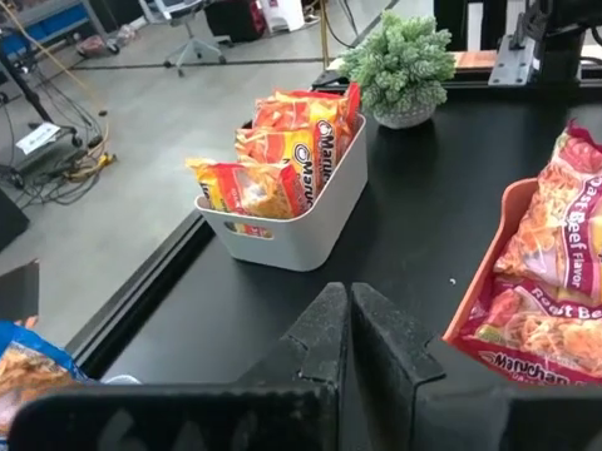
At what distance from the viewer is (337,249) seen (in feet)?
1.451

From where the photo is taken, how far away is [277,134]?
418 mm

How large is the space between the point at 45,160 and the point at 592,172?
3398mm

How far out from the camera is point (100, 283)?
1.825 meters

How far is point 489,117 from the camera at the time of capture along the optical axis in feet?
1.830

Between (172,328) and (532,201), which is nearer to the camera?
(532,201)

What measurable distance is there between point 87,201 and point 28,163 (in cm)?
78.1

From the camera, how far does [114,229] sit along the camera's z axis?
83.51 inches

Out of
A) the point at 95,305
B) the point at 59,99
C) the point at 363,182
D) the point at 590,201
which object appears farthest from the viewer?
the point at 59,99

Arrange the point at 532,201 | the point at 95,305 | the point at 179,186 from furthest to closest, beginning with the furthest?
the point at 179,186
the point at 95,305
the point at 532,201

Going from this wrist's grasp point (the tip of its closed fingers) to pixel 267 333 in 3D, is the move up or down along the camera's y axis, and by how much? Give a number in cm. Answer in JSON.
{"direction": "down", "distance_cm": 8.2}

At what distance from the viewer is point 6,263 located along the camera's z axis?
213.7cm

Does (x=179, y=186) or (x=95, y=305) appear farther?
(x=179, y=186)

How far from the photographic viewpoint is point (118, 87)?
12.627ft

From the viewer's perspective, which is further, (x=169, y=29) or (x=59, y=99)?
(x=169, y=29)

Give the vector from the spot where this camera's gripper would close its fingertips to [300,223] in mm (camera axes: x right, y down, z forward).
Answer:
(-13, -22, 270)

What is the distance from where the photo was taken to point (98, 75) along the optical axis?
4267 mm

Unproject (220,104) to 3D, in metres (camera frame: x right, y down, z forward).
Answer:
(-0.592, -0.887, 3.001)

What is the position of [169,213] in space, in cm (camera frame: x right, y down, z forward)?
(-67.2, -6.1, 210.5)

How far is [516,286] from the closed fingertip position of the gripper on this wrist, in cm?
24.4

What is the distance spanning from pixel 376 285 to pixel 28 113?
4104 millimetres

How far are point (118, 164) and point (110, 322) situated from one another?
2.511 meters

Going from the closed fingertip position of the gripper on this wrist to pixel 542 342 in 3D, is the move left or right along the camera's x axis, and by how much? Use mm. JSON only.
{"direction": "right", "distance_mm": 145}

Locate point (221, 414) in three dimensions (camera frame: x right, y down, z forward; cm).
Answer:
(-0.7, 1.6, 3.5)

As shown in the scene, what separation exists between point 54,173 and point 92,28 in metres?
2.676

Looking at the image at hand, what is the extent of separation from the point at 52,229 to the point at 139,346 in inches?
87.51

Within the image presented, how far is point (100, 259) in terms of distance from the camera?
76.90 inches
